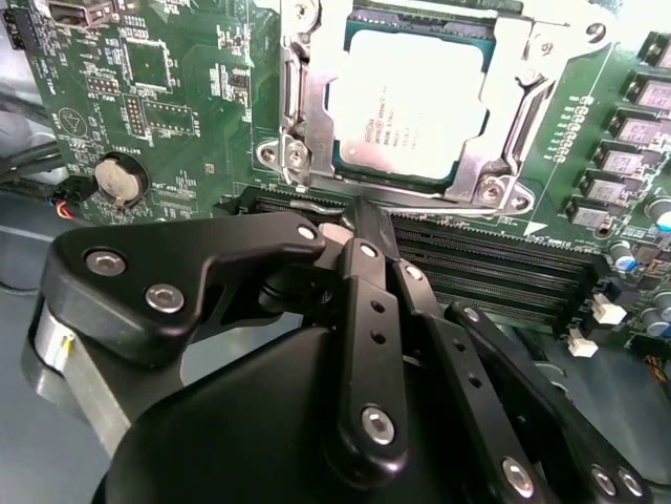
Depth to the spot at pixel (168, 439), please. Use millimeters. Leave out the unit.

54

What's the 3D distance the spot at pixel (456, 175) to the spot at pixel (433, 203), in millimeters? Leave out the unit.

17

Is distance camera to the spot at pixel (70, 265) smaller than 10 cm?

yes

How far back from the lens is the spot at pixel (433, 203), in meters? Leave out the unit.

0.158

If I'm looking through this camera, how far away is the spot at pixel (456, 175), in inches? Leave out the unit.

5.7

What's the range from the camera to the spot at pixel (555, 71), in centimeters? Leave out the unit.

12.1

